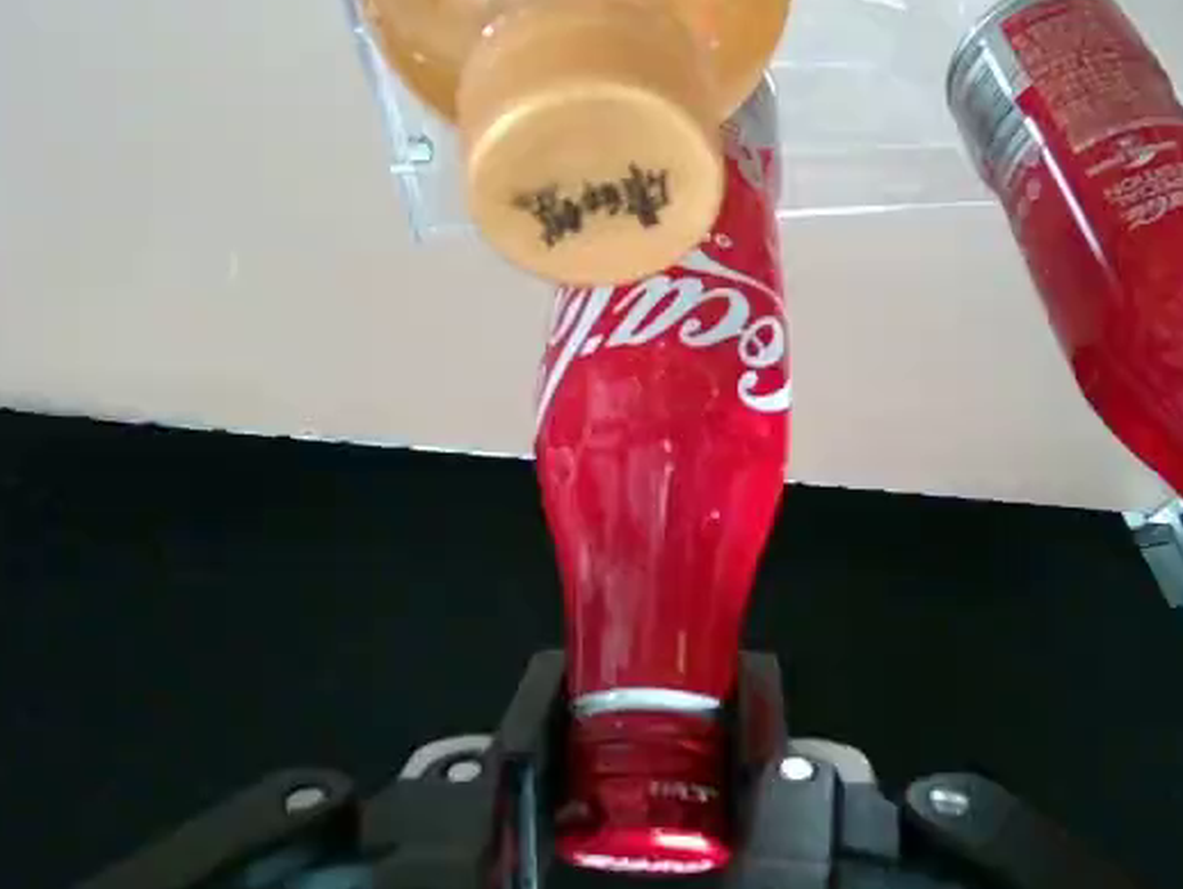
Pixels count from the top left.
Seen from the camera, the red cap @ (x=642, y=810) lies at a depth of 5 inches.
